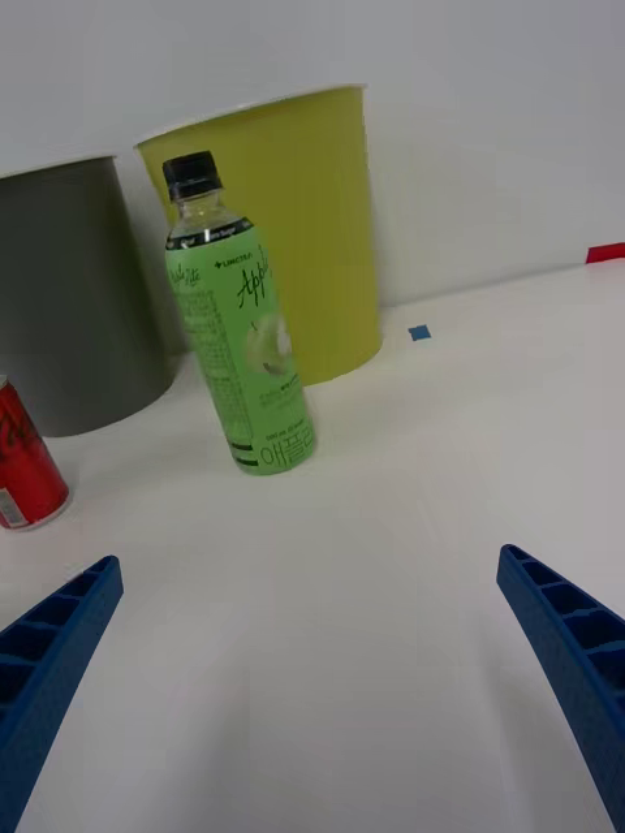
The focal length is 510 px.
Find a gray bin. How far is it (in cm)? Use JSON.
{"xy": [78, 328], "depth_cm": 45.7}
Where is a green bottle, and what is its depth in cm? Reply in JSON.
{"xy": [222, 279], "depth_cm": 29.3}
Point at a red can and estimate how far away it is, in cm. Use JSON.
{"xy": [29, 484], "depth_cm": 35.8}
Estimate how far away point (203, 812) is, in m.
0.182
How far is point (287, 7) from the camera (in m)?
0.479
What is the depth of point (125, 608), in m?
0.280
